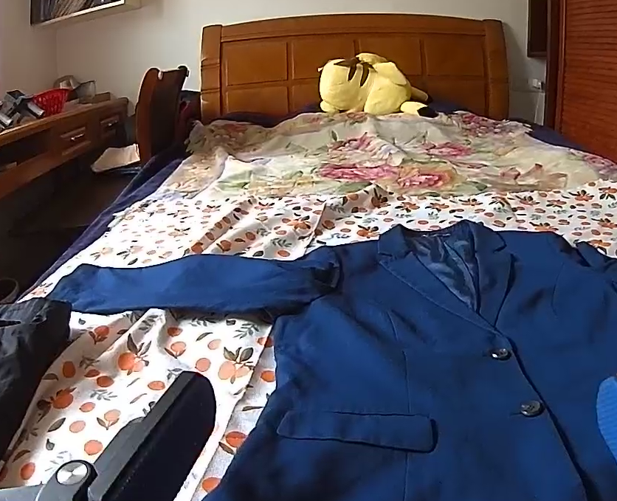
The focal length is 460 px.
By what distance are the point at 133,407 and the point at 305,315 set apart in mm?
228

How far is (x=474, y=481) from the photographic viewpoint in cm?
28.4

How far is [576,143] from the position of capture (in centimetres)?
138.8

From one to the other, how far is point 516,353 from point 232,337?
1.059 feet

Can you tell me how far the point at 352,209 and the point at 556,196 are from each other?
1.536 ft

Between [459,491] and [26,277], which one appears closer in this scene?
[459,491]

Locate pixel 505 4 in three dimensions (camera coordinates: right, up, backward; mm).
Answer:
(922, 1245, -1876)

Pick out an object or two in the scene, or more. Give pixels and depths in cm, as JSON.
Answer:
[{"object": "blue blazer", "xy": [437, 419], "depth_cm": 35.8}]

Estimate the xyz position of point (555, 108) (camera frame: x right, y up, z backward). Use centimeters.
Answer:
(102.0, 61.7, -165.2)

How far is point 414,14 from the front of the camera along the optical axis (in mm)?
1883

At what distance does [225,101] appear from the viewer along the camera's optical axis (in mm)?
1981

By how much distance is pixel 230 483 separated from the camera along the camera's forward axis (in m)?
0.28

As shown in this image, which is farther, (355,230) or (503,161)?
(503,161)

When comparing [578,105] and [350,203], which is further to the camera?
[578,105]

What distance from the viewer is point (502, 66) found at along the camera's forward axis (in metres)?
1.92

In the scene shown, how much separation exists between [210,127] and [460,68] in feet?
3.82

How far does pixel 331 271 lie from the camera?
646 mm

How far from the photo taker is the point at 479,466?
0.30 m
